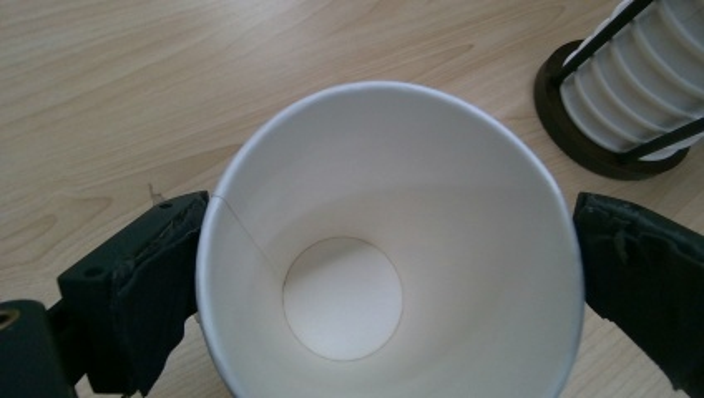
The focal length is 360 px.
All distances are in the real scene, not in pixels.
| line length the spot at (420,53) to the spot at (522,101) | 0.08 m. |
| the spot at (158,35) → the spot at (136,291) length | 0.21 m. |
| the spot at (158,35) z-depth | 0.22 m. |
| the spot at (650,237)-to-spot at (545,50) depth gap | 0.20 m. |
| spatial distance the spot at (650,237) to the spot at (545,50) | 0.25 m. |
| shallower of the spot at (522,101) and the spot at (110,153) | The spot at (110,153). |
